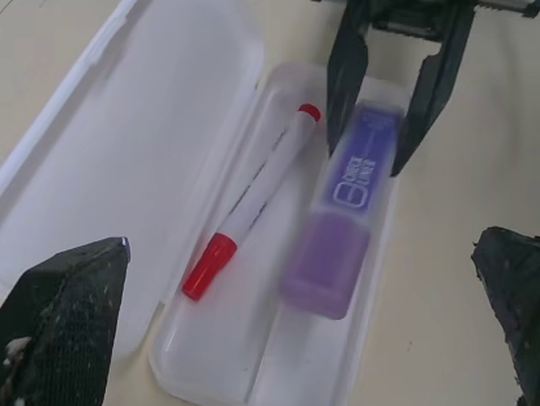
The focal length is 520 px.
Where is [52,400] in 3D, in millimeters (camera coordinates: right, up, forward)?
(-28, -25, 65)

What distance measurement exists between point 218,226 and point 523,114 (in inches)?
7.29

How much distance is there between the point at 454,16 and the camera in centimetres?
21.8

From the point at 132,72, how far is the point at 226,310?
114 mm

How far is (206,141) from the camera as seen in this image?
27.5 centimetres

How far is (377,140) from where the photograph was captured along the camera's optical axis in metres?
0.247

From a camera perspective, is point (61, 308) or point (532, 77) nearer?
point (61, 308)

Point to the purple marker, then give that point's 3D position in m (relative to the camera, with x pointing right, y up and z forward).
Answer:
(341, 206), at (0.032, -0.002, 0.233)

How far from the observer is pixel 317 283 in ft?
0.705

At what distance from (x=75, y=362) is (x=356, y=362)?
16.7 cm

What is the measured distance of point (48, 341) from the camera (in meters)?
0.065

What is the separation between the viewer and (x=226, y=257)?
0.798 feet

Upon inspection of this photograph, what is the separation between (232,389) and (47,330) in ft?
0.561

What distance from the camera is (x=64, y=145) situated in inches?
7.51

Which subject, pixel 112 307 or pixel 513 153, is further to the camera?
pixel 513 153

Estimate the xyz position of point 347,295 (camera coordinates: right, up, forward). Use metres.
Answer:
(0.032, -0.038, 0.213)

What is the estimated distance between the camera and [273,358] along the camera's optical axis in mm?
229
